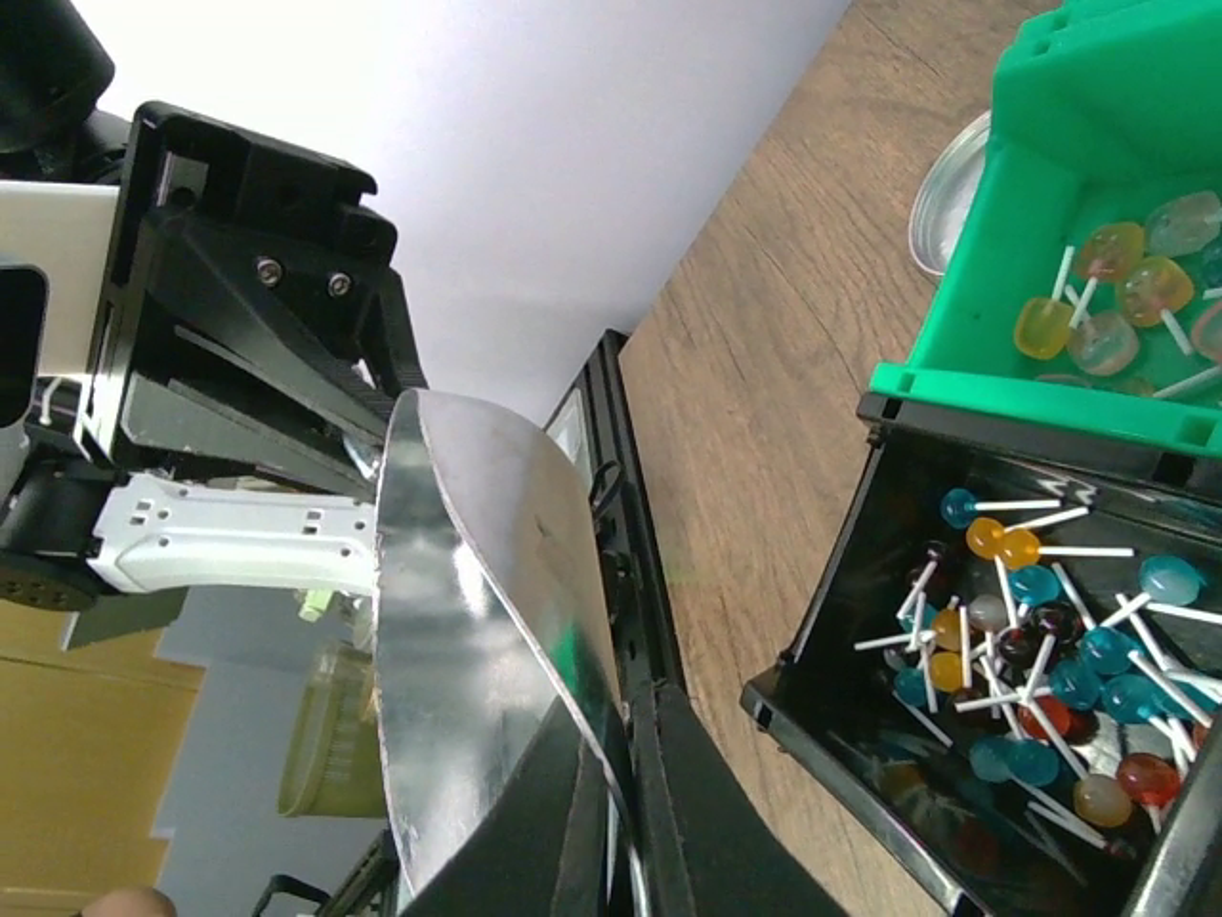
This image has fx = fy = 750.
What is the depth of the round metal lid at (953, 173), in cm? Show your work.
Actual size ≈ 7.1 cm
Endpoints: (920, 264), (972, 122)
Size in the image = √((972 − 920)² + (264 − 122)²) = 151 px
Distance from the camera = focal length × actual size ÷ size in the image = 750 × 7.1 ÷ 151 = 35.3 cm
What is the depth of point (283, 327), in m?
0.176
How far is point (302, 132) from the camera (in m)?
0.593
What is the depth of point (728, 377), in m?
0.503
